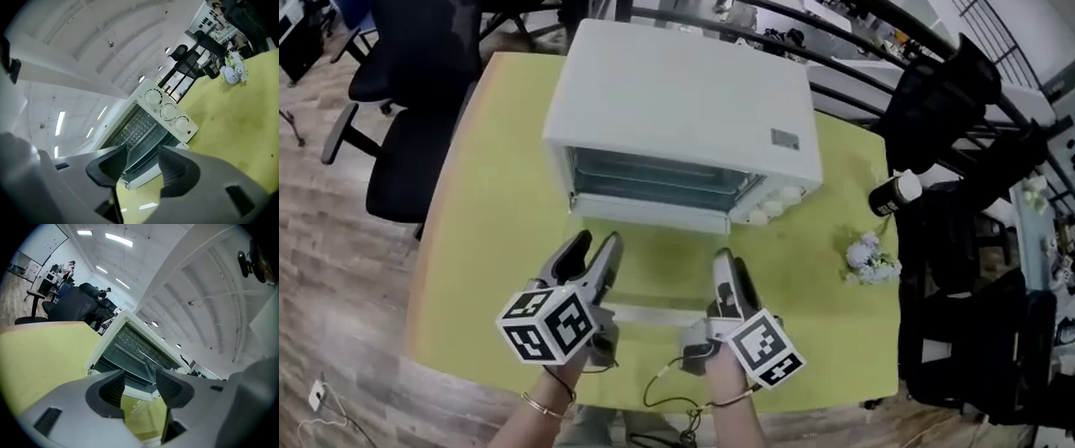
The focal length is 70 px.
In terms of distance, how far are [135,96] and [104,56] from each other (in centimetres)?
347.8

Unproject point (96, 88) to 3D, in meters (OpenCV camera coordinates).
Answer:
(-1.125, -0.605, 1.614)

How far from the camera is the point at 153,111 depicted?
0.203 metres

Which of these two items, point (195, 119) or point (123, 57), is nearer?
point (195, 119)

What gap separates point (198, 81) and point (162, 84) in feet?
1.722

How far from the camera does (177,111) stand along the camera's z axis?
0.199 metres

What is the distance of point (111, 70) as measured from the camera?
3221 mm

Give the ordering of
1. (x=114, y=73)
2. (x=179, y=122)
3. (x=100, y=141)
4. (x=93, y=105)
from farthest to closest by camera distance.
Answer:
(x=93, y=105), (x=114, y=73), (x=100, y=141), (x=179, y=122)

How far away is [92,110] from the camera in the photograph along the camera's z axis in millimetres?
4335

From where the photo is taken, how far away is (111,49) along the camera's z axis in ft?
7.564

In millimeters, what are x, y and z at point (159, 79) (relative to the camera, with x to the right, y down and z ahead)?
(1762, -2910, 5853)

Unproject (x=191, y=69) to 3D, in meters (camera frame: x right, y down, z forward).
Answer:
(0.651, -0.530, 0.666)

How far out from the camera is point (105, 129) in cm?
21.8

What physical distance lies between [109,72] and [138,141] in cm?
388.5

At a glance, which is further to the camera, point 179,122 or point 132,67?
point 132,67

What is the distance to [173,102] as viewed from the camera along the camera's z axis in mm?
198

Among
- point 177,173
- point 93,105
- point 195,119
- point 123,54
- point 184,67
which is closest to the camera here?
point 177,173

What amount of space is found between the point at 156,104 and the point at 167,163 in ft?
0.502

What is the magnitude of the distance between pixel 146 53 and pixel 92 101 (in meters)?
4.820

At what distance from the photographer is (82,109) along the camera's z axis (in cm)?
349.5

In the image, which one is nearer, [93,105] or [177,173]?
[177,173]

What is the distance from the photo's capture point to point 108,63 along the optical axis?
2803 mm

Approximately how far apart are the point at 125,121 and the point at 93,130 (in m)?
6.857
